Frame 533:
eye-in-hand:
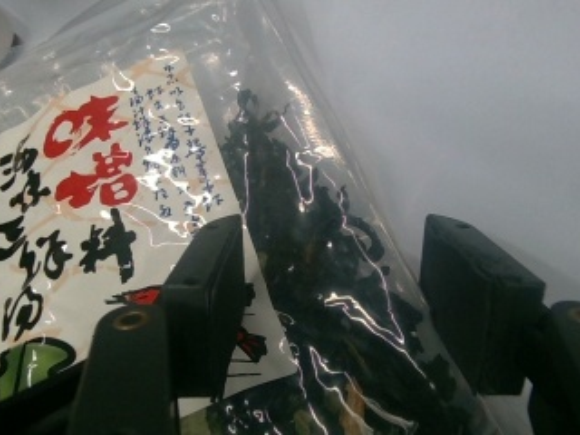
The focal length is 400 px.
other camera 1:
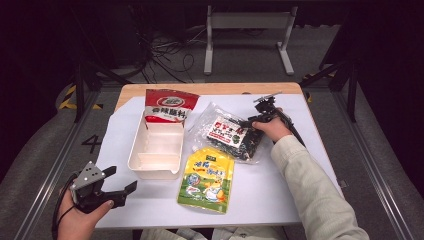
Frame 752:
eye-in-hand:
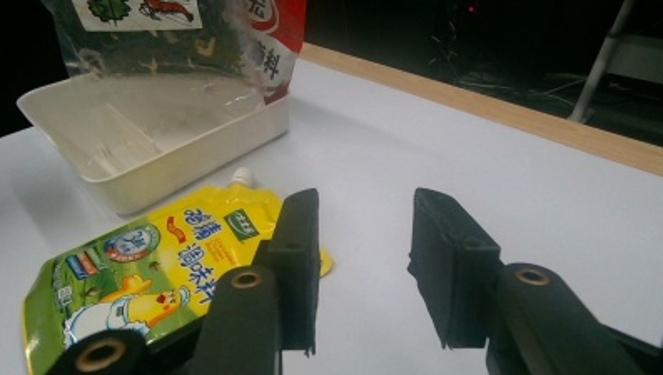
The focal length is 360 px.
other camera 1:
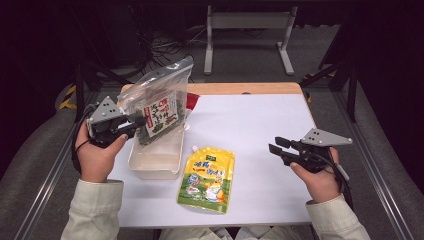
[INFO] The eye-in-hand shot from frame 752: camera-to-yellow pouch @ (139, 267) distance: 27.7cm
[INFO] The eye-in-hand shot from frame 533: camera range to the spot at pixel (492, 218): 11.5cm
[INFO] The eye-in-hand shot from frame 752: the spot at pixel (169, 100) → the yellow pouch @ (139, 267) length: 19.8cm
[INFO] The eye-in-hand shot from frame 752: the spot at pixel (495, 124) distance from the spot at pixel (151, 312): 40.1cm
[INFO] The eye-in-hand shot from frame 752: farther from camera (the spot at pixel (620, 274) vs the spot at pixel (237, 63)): The spot at pixel (237, 63)
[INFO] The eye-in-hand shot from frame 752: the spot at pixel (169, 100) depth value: 39.6cm
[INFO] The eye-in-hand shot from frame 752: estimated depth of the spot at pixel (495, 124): 43.0cm
